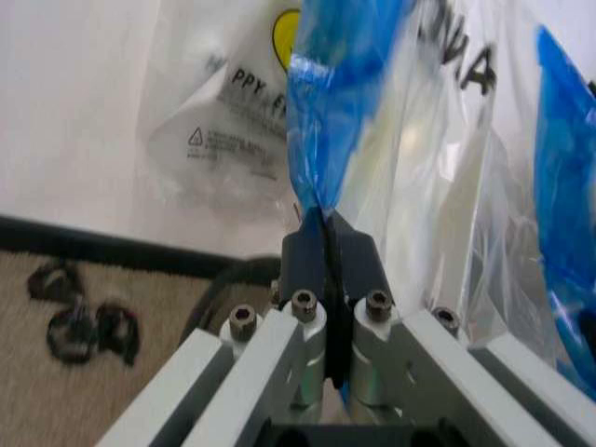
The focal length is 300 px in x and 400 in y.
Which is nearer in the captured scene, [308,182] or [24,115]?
[308,182]

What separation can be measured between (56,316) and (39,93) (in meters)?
0.23

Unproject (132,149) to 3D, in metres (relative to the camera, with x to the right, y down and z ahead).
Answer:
(-0.216, -0.074, 0.392)

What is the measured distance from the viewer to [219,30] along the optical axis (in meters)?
0.30

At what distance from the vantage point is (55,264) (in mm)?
446

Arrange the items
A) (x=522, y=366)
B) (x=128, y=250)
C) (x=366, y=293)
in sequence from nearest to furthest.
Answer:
(x=522, y=366) < (x=366, y=293) < (x=128, y=250)

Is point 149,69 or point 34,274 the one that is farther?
point 34,274

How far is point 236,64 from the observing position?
329 millimetres

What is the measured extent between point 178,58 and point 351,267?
27.3cm

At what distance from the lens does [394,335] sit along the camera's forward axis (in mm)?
80

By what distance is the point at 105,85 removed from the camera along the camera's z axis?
33.9 centimetres

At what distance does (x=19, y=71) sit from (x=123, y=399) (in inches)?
12.61

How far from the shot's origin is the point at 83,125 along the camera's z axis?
0.36 m

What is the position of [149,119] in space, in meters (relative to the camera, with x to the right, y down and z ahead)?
(-0.152, -0.081, 0.307)

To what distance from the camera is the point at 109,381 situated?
0.41 m

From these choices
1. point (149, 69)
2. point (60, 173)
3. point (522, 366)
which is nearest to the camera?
point (522, 366)

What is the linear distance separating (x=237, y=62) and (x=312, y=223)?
9.94 inches

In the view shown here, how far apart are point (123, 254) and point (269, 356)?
0.50 meters

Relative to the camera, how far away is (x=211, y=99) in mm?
334

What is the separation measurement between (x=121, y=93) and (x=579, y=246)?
439mm

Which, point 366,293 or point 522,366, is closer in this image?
point 522,366

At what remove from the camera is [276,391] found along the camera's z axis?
0.229ft

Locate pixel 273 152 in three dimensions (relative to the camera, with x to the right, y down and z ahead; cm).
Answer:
(-3.3, -7.4, 40.8)
